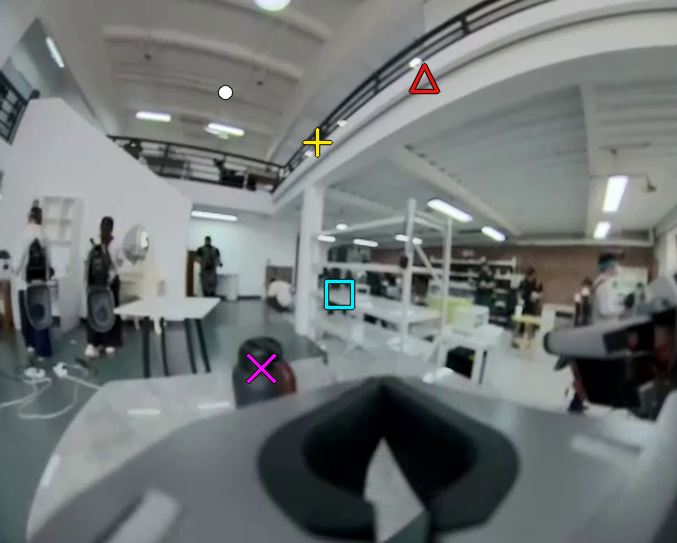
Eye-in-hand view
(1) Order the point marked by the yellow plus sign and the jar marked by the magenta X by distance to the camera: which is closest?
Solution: The jar marked by the magenta X.
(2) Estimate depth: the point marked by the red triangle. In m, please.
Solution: Approximately 1.22 metres.
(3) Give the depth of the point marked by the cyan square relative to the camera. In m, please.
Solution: 2.99 metres.
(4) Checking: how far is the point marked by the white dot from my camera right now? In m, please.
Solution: Around 5.15 metres.
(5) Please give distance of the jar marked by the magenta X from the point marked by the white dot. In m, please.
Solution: It comes to 7.98 metres.
